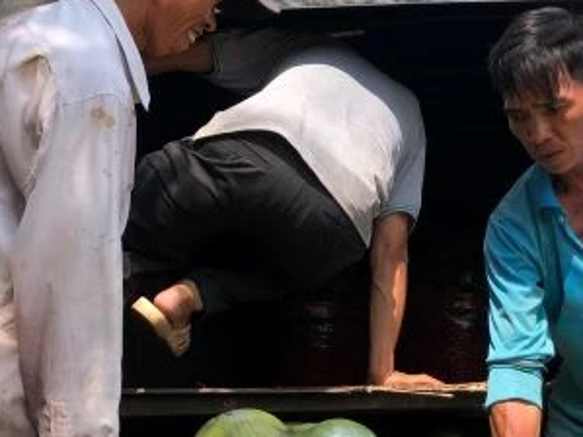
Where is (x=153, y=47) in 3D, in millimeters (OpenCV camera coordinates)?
(-286, -355, 2424)

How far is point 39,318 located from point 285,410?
1.17 m

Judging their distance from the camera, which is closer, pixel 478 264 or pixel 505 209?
pixel 505 209

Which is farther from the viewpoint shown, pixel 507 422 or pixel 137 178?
pixel 137 178

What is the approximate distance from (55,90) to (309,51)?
1.65 m

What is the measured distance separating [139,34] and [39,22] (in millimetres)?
297

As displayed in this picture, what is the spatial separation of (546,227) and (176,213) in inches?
40.7

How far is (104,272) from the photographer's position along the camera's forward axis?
200 centimetres

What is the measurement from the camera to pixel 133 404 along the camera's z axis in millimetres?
2861

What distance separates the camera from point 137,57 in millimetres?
2233

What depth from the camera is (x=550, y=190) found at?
2922 mm

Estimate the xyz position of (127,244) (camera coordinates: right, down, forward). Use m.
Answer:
(-0.47, 0.08, 3.30)

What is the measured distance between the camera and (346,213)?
10.5 feet

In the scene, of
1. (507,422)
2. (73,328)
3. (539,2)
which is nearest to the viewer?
(73,328)

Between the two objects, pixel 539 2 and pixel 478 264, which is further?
pixel 478 264

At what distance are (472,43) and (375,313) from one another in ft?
4.75

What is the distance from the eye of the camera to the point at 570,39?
2.68 m

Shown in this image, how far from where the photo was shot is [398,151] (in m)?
3.52

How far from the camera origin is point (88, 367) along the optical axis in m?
1.97

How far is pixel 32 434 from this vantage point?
81.8 inches

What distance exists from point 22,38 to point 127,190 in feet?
1.05

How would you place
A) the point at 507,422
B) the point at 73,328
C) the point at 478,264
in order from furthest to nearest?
the point at 478,264, the point at 507,422, the point at 73,328

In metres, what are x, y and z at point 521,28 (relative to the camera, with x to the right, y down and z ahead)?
(0.56, -0.46, 2.71)
